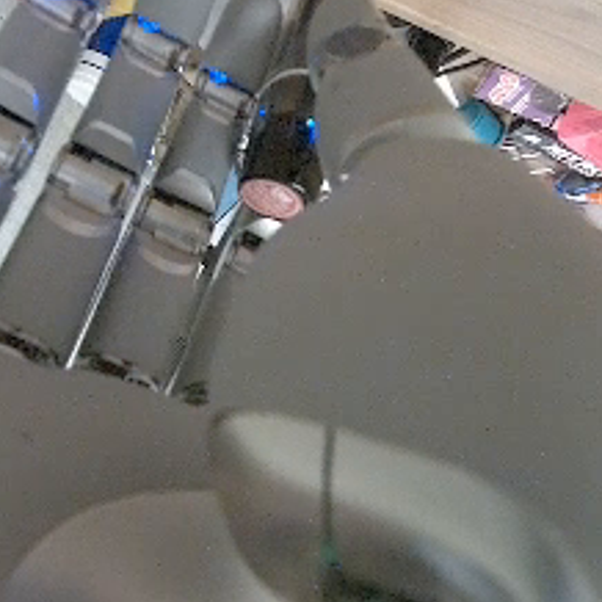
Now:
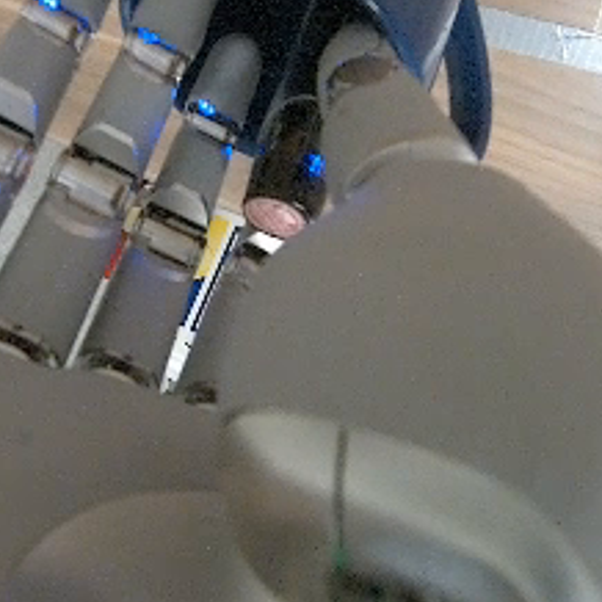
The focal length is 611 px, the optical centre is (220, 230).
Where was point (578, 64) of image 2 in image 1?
out of view
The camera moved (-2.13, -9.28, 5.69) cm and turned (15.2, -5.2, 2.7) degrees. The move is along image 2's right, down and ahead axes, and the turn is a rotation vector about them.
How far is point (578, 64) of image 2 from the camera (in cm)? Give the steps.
Same point in image 1: out of view, so can't triangulate
Estimated depth ≈ 24.3 cm
